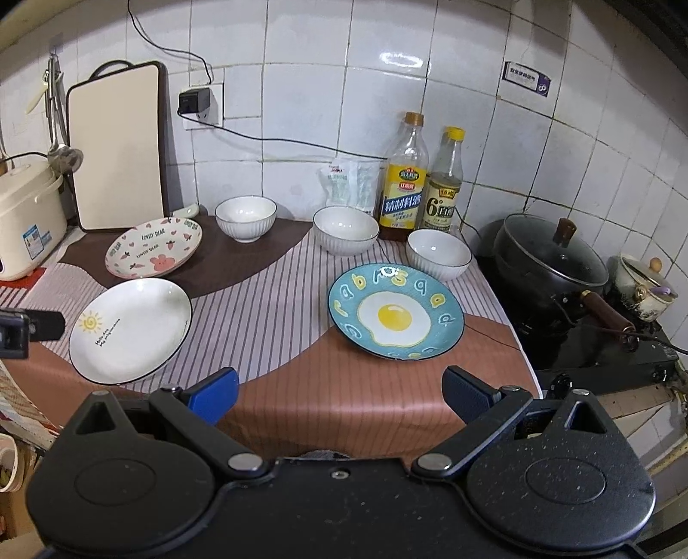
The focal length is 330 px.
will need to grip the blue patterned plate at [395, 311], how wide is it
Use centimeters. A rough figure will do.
20 centimeters

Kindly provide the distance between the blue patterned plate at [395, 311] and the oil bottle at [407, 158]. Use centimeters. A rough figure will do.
28 centimeters

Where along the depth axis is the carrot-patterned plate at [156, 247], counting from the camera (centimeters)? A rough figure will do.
55 centimeters

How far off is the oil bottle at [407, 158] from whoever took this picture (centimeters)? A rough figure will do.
54 centimeters

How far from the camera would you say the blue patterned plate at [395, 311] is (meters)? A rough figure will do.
0.48 meters

